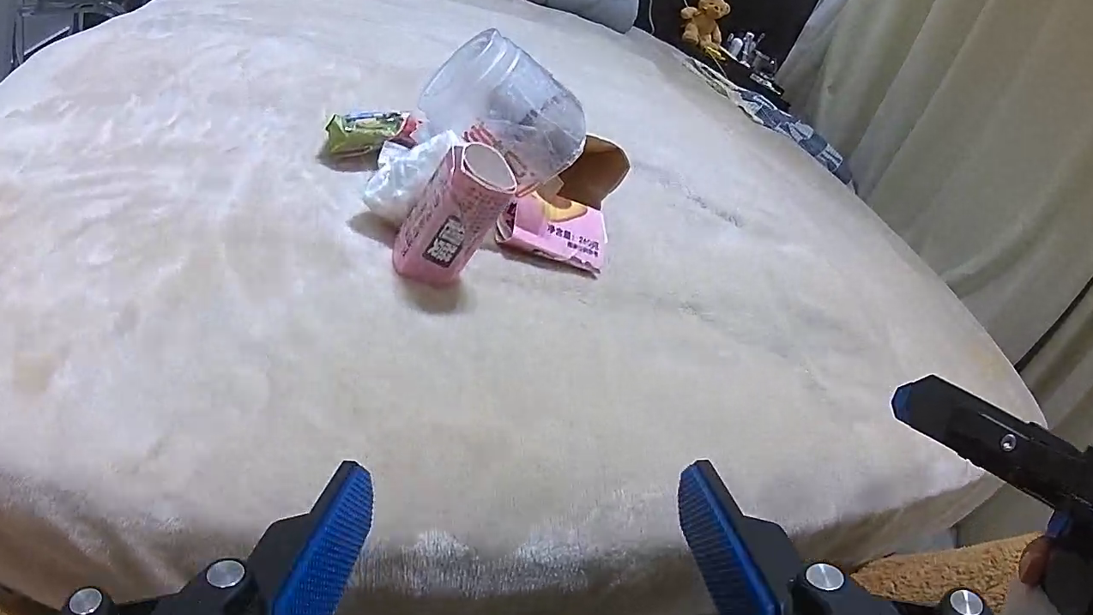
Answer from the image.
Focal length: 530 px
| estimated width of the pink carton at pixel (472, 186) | 0.03 m |
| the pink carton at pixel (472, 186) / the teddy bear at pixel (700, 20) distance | 2.15 m |
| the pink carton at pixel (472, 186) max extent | 0.07 m |
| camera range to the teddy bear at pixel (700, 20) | 1.81 m |
